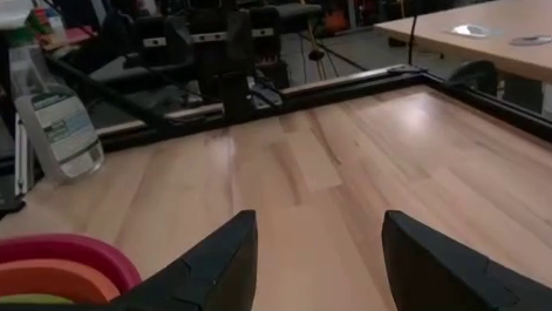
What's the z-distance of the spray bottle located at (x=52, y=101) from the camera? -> 22.1 inches.
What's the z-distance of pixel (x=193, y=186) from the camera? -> 20.1 inches.
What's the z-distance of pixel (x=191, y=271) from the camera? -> 2.7 inches.
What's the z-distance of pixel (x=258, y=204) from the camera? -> 17.4 inches.
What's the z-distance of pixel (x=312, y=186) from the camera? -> 17.9 inches.
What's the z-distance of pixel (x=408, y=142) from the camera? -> 20.1 inches.
